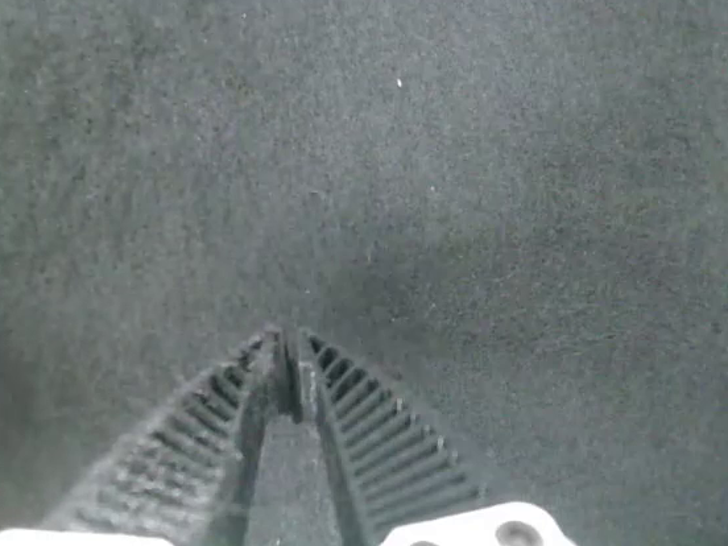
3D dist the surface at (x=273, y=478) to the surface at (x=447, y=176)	3.5 inches
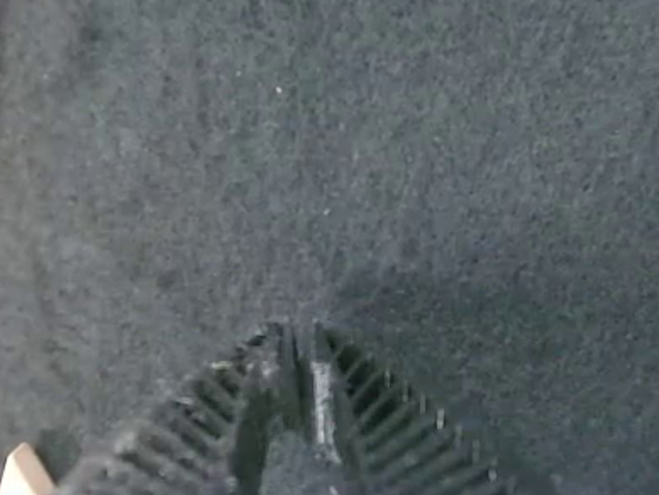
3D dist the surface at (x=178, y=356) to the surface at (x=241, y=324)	0.5 inches
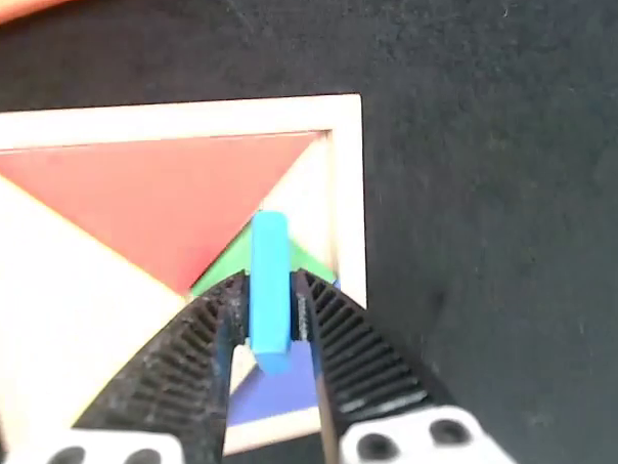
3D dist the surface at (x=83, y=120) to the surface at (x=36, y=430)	4.1 inches
